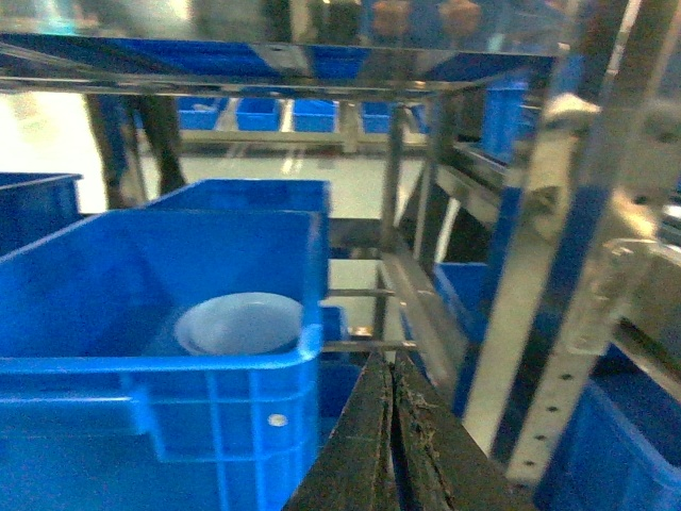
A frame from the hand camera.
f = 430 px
Am I right that the point at (305, 200) is closer to the camera than the point at (73, 252), or not? (yes/no) -> no
Where along the depth axis is the point at (72, 456), counting from the camera? Roughly is fine. -> 0.28 meters
Of the point at (499, 355) and the point at (661, 478), which one is farther from the camera? -> the point at (661, 478)
Tell me the distance from the viewpoint to the point at (317, 462). Roughly is fine. -> 0.07 meters
Give the depth of the point at (169, 456) relative to the camera. Roughly is fine. -> 0.29 meters
Give an estimate of the distance between the point at (72, 456) and the point at (169, 456). Roughly is fine. -> 0.06 meters
Length of the straight line joining the point at (317, 462) and the point at (499, 355)? Roughly is fine. -> 0.37 meters
